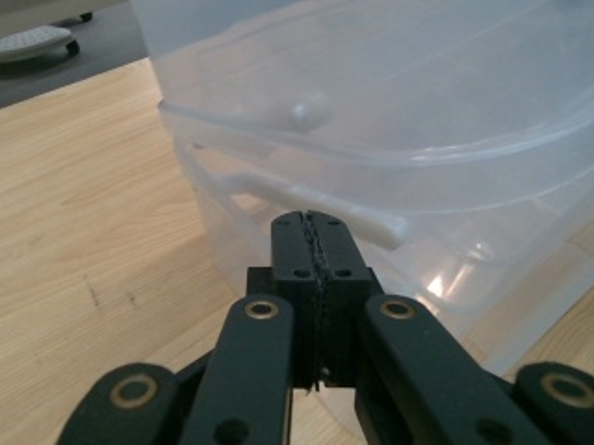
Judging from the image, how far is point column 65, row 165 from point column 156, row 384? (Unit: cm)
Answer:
34.9 cm.
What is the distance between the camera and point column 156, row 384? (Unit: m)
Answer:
0.057 m.
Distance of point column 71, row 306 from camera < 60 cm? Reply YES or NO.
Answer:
YES.
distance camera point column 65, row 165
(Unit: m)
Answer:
0.342 m.
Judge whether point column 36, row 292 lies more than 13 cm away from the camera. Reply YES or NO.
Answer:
YES.
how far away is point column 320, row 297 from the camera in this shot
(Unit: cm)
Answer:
8.2 cm.
